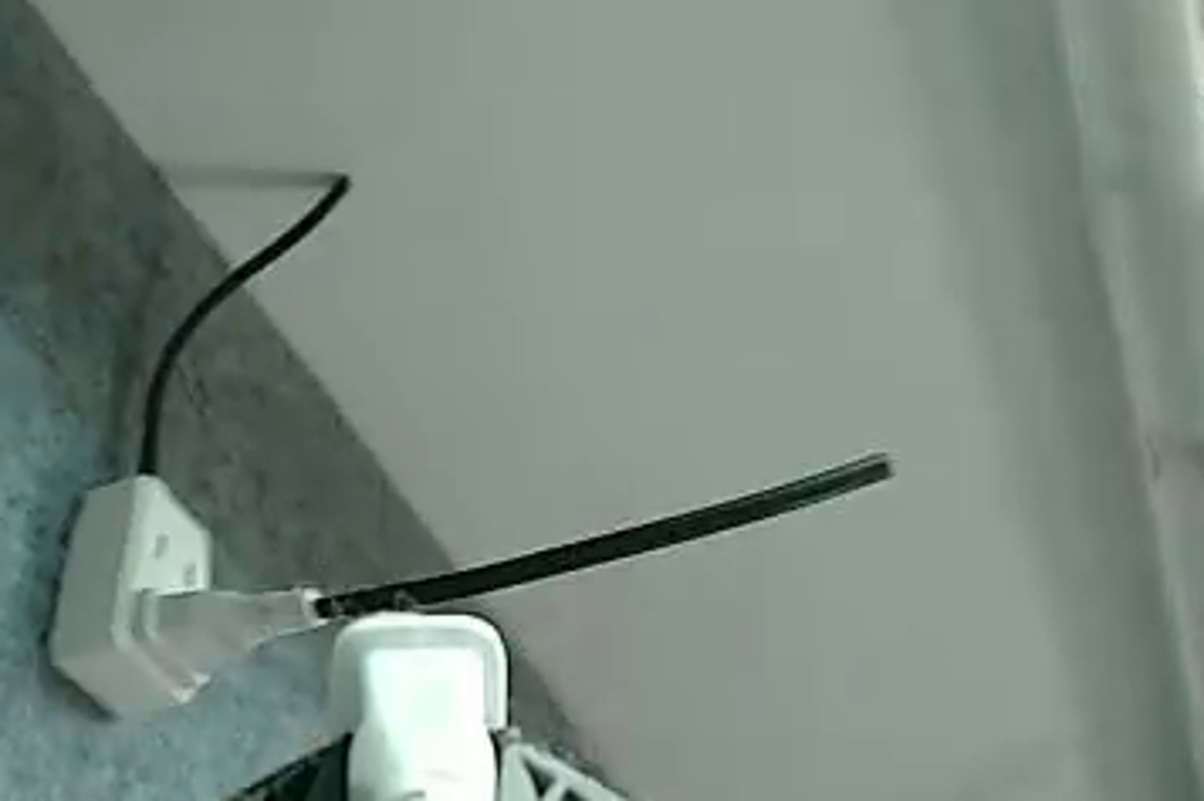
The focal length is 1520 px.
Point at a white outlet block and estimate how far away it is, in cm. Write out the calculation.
Location: (133, 545)
Edge pixels: (109, 706), (157, 478)
Size in pixels = sqrt((157 - 109)^2 + (706 - 478)^2) = 233 px
Physical size: about 5.5 cm
Distance from the camera = focal length * physical size / size in pixels = 1520 * 5.5 / 233 = 35.9 cm
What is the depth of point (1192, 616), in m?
0.534
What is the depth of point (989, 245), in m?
0.435
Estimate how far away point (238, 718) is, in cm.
39.9
